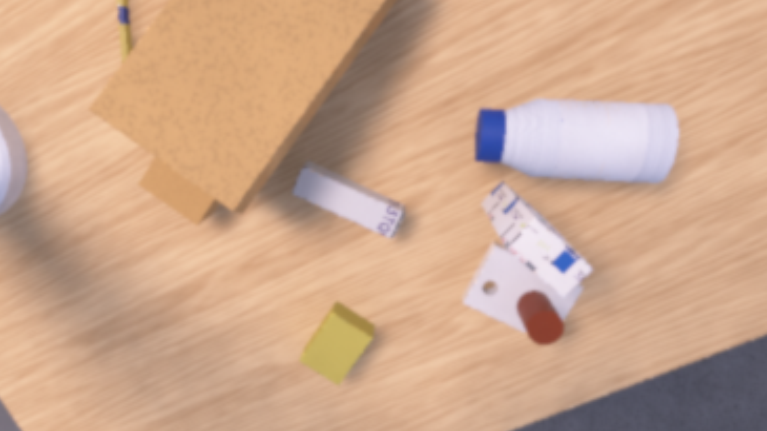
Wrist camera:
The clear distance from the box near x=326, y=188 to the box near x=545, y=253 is 1.8 inches.
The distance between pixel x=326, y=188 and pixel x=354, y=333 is 3.7 inches.
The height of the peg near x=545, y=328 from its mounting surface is 1.3 inches.
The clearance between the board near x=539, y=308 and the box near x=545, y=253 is 0.3 inches.
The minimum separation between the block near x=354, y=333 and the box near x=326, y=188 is 2.3 inches.
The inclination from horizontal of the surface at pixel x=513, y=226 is 89°.
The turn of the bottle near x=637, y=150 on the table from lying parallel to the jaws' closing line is 2°.
